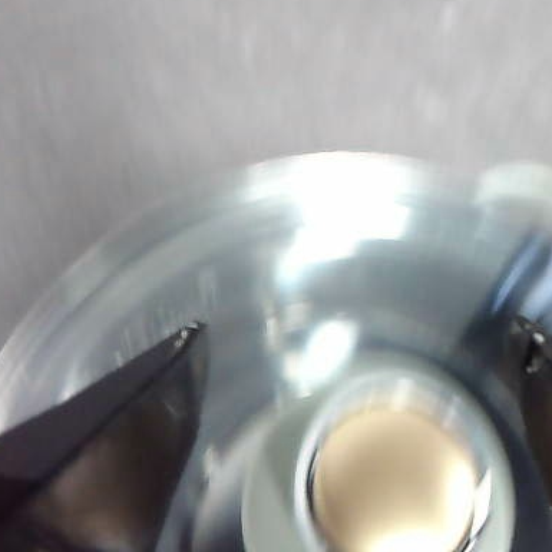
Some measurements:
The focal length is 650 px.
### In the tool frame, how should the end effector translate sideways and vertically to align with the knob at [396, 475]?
Right by 0.9 centimetres and down by 4.3 centimetres.

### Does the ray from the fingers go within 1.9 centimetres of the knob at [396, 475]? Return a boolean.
False

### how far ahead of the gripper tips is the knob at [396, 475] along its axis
Roughly 1.0 centimetres.

